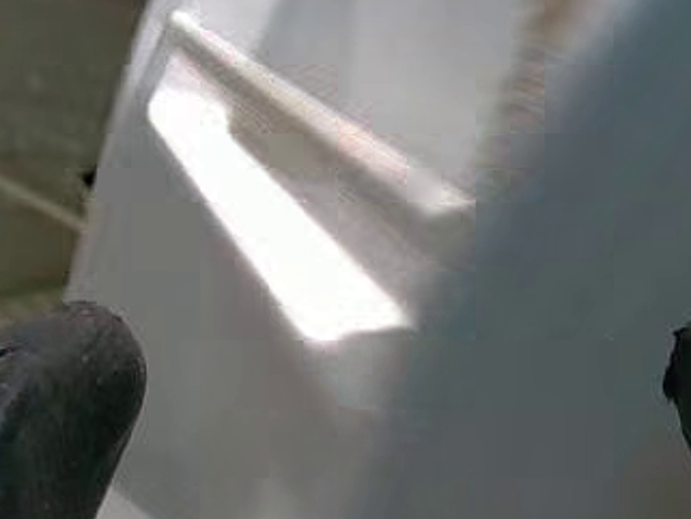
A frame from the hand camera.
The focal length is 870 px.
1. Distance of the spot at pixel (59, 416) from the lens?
In this image, the depth of the spot at pixel (59, 416) is roughly 7.9 cm.
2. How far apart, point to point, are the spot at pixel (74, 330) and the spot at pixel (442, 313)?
The distance separating the spot at pixel (74, 330) and the spot at pixel (442, 313) is roughly 5.3 cm.
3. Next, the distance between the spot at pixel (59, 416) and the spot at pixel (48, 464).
The spot at pixel (48, 464) lies at a distance from the spot at pixel (59, 416) of about 0.5 cm.
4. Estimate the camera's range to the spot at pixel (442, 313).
The z-distance from the camera to the spot at pixel (442, 313) is 12.3 cm.
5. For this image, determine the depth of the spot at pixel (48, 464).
The z-distance from the camera to the spot at pixel (48, 464) is 7.6 cm.
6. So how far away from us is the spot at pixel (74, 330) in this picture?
The depth of the spot at pixel (74, 330) is 9.0 cm.
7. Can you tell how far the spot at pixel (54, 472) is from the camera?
Measured from the camera, the spot at pixel (54, 472) is 7.8 cm away.
